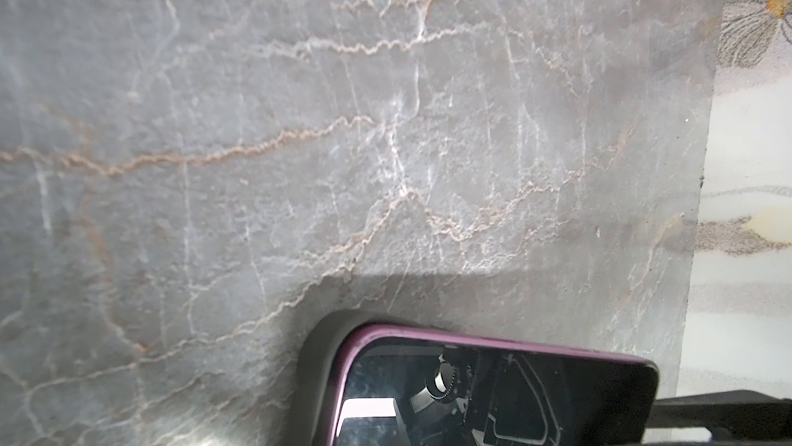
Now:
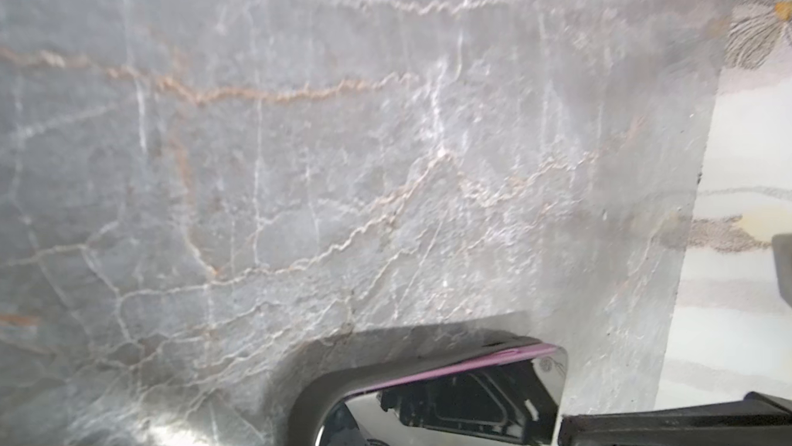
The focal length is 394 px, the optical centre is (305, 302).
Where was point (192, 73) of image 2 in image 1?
[103, 145]
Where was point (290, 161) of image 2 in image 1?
[226, 222]
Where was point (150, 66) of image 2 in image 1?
[51, 144]
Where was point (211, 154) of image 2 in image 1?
[131, 226]
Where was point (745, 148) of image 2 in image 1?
[749, 147]
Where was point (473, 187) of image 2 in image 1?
[443, 222]
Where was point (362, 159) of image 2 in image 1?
[311, 210]
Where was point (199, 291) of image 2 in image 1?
[125, 371]
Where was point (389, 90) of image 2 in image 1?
[338, 135]
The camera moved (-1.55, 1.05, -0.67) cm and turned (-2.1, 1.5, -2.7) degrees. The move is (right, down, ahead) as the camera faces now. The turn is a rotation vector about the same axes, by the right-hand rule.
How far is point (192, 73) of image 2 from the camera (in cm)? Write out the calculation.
In image 1: (103, 145)
Lens distortion: small, but non-square pixels can throw off triangulation
Depth by eye ≈ 7.6 cm
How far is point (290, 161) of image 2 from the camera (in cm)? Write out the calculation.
In image 1: (226, 222)
Lens distortion: small, but non-square pixels can throw off triangulation
Depth by eye ≈ 9.3 cm
